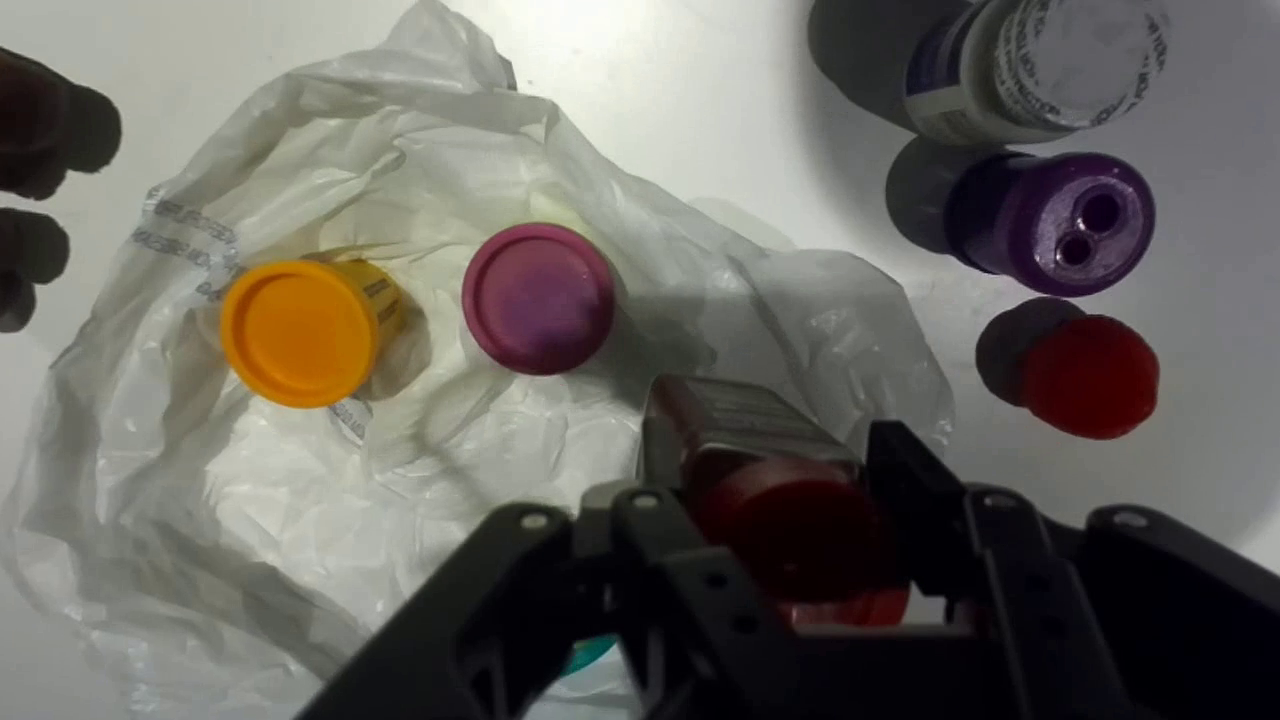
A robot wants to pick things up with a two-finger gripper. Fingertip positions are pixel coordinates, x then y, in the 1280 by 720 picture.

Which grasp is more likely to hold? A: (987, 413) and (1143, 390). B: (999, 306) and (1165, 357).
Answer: A

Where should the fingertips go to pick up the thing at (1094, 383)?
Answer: [[965, 412], [1171, 313]]

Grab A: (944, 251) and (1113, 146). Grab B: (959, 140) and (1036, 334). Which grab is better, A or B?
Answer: A

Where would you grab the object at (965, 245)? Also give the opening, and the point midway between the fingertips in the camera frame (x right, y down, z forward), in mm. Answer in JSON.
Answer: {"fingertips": [[952, 281], [1128, 159]], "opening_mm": 69, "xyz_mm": [138, -50, 256]}

